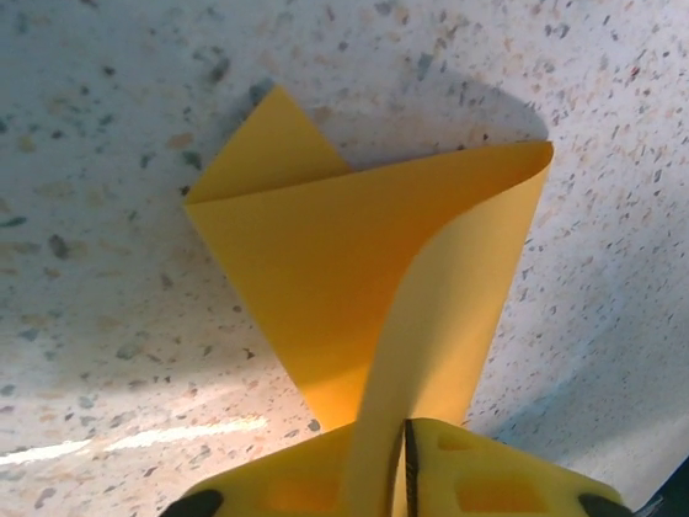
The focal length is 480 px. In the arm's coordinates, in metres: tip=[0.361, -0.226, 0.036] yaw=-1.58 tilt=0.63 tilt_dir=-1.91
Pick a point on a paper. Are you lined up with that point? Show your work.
Paper: pixel (384, 265)
Going straight down, the gripper lands at: (346, 369)
Error right in the picture ≈ 0.011 m
Error up in the picture ≈ 0.024 m
Picture right, in the arm's axes = (cos(yaw), sin(yaw)) = (cos(-1.58), sin(-1.58)) = (-0.009, -1.000)
Picture up, in the arm's axes = (-sin(yaw), cos(yaw)) = (1.000, -0.009)
Move = error right * picture right + error up * picture up = 0.011 * (-0.009, -1.000) + 0.024 * (1.000, -0.009) = (0.024, -0.011) m
Target = tip + move = (0.361, -0.226) + (0.024, -0.011) = (0.385, -0.237) m
Length of the move = sqrt(0.024^2 + (-0.011)^2) = 0.026 m
Lined up (within 0.02 m)? 0.026 >= 0.02, so no
